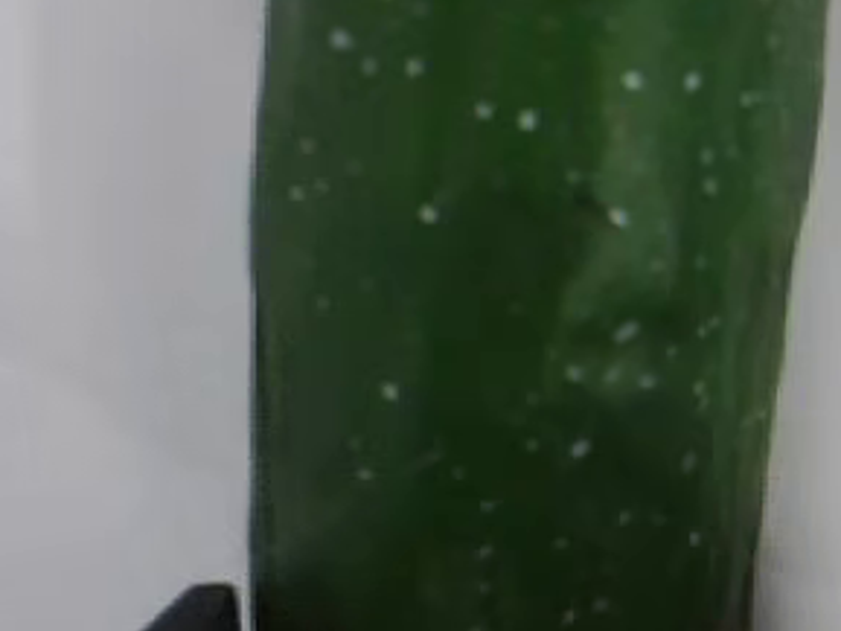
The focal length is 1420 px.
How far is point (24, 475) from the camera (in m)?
0.161
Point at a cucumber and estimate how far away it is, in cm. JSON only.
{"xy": [531, 405], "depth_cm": 10.1}
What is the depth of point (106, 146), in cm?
15.1
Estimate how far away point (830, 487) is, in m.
0.146
